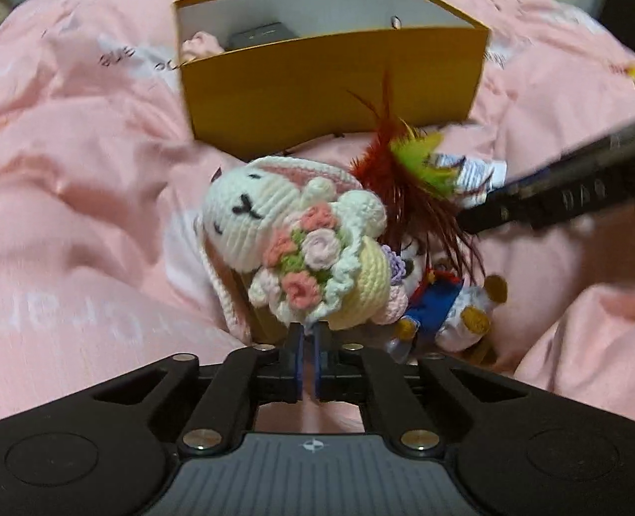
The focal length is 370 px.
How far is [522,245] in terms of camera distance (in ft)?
0.79

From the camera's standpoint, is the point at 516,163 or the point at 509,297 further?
the point at 516,163

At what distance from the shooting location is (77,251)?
0.548 feet

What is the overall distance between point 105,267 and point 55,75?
1.216ft

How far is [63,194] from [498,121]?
42.9 centimetres

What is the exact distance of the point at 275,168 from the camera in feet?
0.65

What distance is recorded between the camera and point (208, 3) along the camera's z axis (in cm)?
36.1

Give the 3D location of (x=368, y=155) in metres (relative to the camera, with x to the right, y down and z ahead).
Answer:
(0.036, -0.073, 0.254)

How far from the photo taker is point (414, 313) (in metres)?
0.23

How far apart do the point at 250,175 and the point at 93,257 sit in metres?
0.10

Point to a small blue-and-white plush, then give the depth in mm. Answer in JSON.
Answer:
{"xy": [439, 308], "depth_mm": 226}

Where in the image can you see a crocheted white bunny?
[296,238]

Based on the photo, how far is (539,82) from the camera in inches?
14.63

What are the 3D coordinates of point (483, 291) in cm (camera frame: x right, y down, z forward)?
(10.7, 2.3, 22.2)

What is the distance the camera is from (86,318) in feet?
0.43

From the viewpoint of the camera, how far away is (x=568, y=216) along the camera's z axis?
139 mm

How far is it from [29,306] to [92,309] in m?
0.03

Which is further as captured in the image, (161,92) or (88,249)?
(161,92)

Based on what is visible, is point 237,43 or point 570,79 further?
point 237,43
